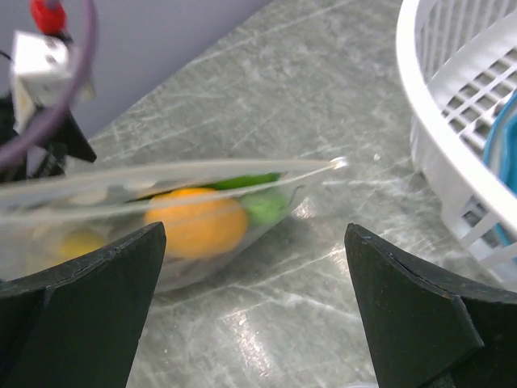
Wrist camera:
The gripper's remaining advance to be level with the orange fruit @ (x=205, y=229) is 6.6 centimeters.
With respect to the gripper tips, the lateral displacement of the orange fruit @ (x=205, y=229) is 4.5 centimeters left.
